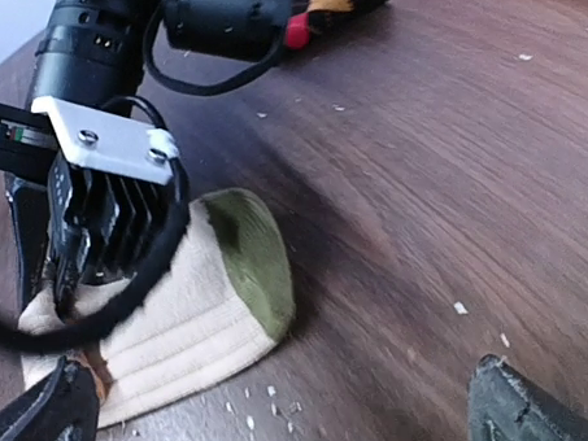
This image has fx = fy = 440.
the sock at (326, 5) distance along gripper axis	0.251 m
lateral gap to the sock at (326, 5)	0.034 m right
